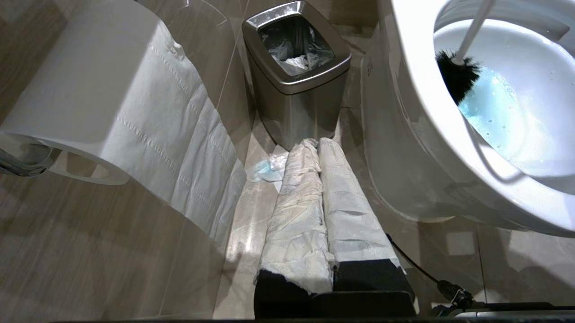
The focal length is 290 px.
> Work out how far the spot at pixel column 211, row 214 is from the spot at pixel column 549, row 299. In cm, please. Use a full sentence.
Going straight from the spot at pixel column 211, row 214 to the spot at pixel column 549, row 299 covers 83.3 centimetres.
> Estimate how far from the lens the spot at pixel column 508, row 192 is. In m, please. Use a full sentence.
The z-distance from the camera to the spot at pixel column 508, row 192 is 0.324 metres.
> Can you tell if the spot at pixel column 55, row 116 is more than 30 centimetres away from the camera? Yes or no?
no
